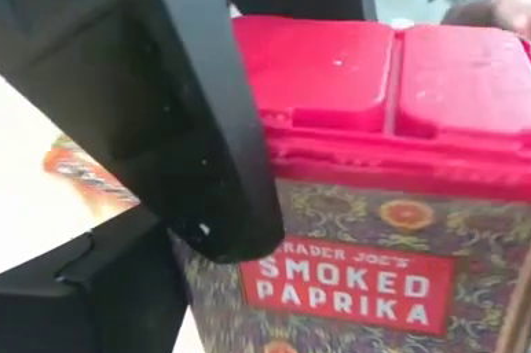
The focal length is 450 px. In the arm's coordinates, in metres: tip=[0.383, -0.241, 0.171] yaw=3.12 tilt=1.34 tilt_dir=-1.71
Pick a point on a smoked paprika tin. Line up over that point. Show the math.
Smoked paprika tin: at (398, 264)
Going straight down, the gripper lands at: (359, 194)
Error right in the image ≈ -0.004 m
Error up in the image ≈ -0.032 m
Image right, in the arm's axes = (cos(yaw), sin(yaw)) = (cos(3.12), sin(3.12)) = (-1.000, 0.022)
Image up, in the arm's axes = (-sin(yaw), cos(yaw)) = (-0.022, -1.000)
Move = error right × image right + error up × image up = -0.004 × (-1.000, 0.022) + (-0.032) × (-0.022, -1.000) = (0.005, 0.032) m
Goal = tip + move = (0.383, -0.241) + (0.005, 0.032) = (0.388, -0.209) m
Distance to move = √(0.005² + 0.032²) = 0.032 m
Lined up to begin with (within 0.02 m)? 0.032 ≥ 0.02, so no
